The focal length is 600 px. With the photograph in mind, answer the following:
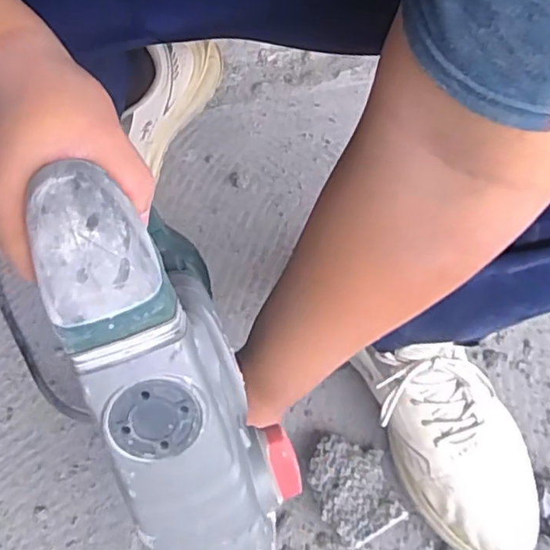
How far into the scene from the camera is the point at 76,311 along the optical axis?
0.845ft

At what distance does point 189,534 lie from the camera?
0.32m

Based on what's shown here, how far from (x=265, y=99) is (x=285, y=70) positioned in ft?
0.27

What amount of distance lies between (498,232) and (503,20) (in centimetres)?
11.4

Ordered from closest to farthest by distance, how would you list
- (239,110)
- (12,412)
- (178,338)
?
1. (178,338)
2. (12,412)
3. (239,110)

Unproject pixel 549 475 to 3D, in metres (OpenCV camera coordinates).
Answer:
(0.237, 0.172, 0.587)

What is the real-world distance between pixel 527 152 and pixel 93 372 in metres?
0.21

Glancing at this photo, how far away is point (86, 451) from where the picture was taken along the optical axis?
1.879 feet

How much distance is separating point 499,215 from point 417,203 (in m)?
0.04

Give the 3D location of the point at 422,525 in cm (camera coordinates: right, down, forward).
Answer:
(12.2, 21.3, 56.5)

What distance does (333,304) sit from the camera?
0.34 meters

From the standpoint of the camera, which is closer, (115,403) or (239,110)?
(115,403)

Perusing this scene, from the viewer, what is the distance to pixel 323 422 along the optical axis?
605 mm

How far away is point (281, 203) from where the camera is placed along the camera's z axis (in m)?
0.73

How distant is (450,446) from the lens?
1.716 feet

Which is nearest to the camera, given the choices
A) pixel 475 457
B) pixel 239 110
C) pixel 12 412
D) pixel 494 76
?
pixel 494 76

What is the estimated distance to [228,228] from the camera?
70.3 centimetres

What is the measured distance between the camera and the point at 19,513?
1.778 feet

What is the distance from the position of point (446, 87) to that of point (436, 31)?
0.084 feet

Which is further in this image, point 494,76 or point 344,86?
point 344,86

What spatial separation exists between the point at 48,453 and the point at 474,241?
1.477 feet

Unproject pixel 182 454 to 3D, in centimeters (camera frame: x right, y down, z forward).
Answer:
(-4.7, 8.7, 30.3)

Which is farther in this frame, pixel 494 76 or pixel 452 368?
pixel 452 368
